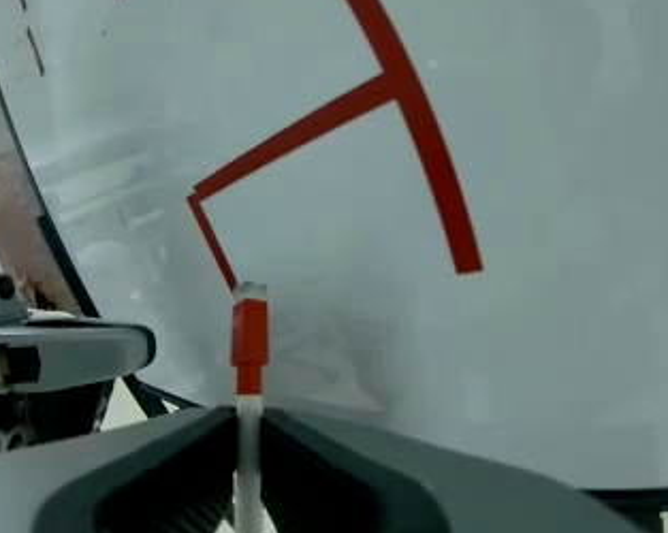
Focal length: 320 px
1. Now find how far the spot at pixel <203, 267> is from the whiteboard marker at <246, 450>.
A. 8.1 inches
B. 11.9 inches
C. 3.7 inches
D. 5.5 inches
D.
2. I want to know how far the whiteboard marker at <246, 450> is from the camera.
A. 4.3 inches
B. 2.4 inches
A.
3. How far does the camera sit from the spot at pixel <203, 267>?
A. 8.4 inches
B. 34.7 inches
C. 4.1 inches
D. 17.1 inches
A.
4. Which of the spot at pixel <395, 444> and the spot at pixel <191, 97> is the camera farther from?
A. the spot at pixel <395, 444>
B. the spot at pixel <191, 97>
B.
5. hey which is further back, the spot at pixel <502, 342> or the spot at pixel <178, 310>
A. the spot at pixel <178, 310>
B. the spot at pixel <502, 342>
A.
